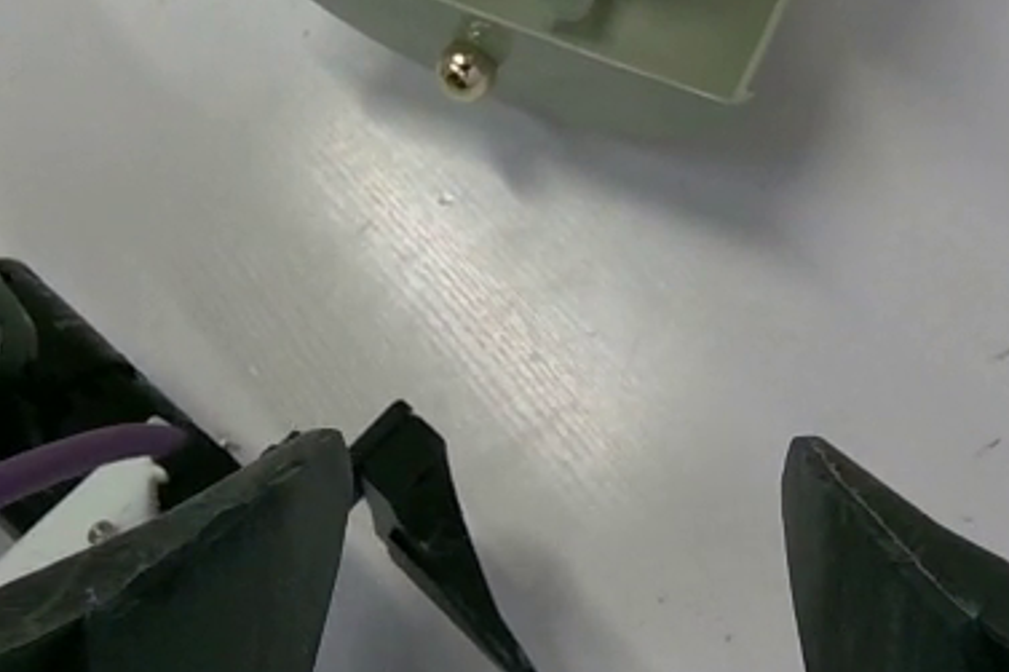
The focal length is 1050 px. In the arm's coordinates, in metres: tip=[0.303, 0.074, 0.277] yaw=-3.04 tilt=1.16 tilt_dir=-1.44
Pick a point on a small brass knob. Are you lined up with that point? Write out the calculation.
Small brass knob: at (467, 65)
Where the gripper would land if lowered straight down: (646, 568)
Gap right in the image: about -0.063 m
Gap up in the image: about 0.181 m
Image right, in the arm's axes = (cos(yaw), sin(yaw)) = (cos(-3.04), sin(-3.04)) = (-0.995, -0.101)
Image up, in the arm's axes = (-sin(yaw), cos(yaw)) = (0.101, -0.995)
Move = gap right * image right + gap up * image up = -0.063 * (-0.995, -0.101) + 0.181 * (0.101, -0.995) = (0.081, -0.174) m
New position = tip + move = (0.303, 0.074) + (0.081, -0.174) = (0.384, -0.100) m
Length of the move = sqrt(0.081^2 + (-0.174)^2) = 0.192 m
Lined up (within 0.02 m)? 0.192 >= 0.02, so no
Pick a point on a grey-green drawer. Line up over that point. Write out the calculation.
Grey-green drawer: at (632, 87)
Where the gripper would land if lowered straight down: (646, 568)
Gap right in the image: about 0.000 m
Gap up in the image: about 0.161 m
Image right, in the arm's axes = (cos(yaw), sin(yaw)) = (cos(-3.04), sin(-3.04)) = (-0.995, -0.101)
Image up, in the arm's axes = (-sin(yaw), cos(yaw)) = (0.101, -0.995)
Move = gap right * image right + gap up * image up = 0.000 * (-0.995, -0.101) + 0.161 * (0.101, -0.995) = (0.016, -0.160) m
New position = tip + move = (0.303, 0.074) + (0.016, -0.160) = (0.319, -0.086) m
Length of the move = sqrt(0.016^2 + (-0.160)^2) = 0.161 m
Already lined up (within 0.02 m)? 0.161 >= 0.02, so no
